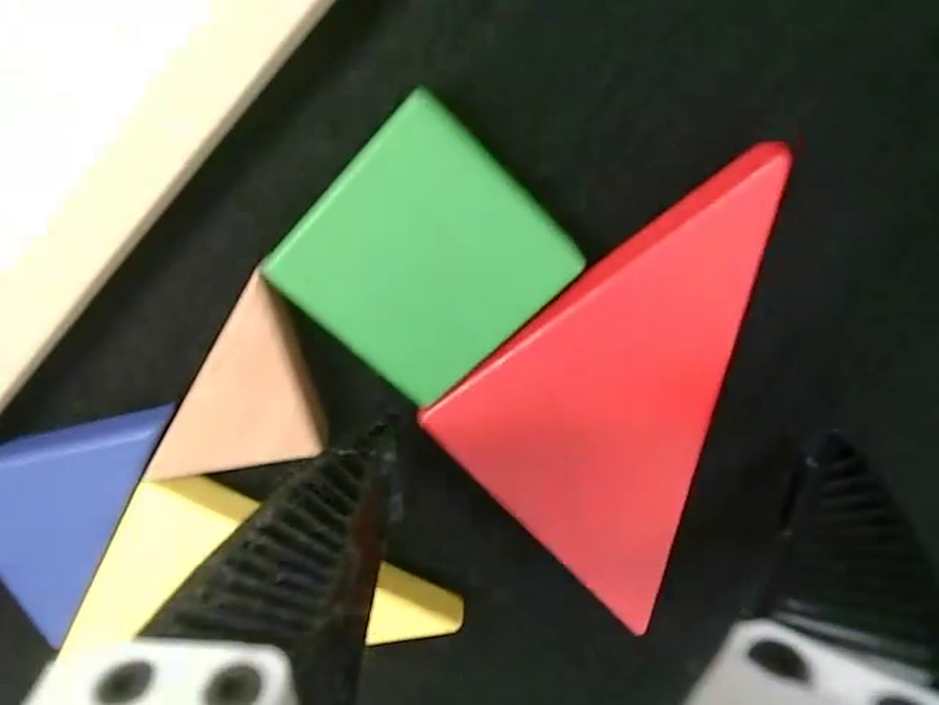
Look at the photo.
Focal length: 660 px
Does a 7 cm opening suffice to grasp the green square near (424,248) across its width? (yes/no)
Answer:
yes
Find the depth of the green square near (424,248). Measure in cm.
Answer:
10.4 cm
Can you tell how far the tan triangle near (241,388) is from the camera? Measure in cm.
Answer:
11.5 cm
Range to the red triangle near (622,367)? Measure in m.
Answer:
0.115 m
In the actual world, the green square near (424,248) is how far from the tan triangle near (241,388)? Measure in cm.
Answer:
4.1 cm
